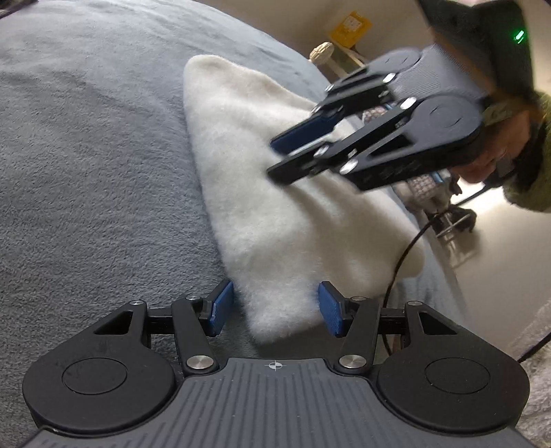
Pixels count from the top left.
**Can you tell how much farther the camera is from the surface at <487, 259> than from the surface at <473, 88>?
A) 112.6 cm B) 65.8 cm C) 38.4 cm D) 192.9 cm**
A

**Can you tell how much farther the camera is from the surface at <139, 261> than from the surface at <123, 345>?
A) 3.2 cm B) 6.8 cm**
B

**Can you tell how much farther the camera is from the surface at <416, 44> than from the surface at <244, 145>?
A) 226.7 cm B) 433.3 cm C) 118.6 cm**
C

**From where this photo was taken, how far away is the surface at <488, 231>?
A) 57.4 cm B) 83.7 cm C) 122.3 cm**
C

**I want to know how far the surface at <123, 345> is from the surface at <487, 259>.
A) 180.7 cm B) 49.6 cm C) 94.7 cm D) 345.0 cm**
A

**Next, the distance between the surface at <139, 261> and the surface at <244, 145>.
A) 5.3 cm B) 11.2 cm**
B

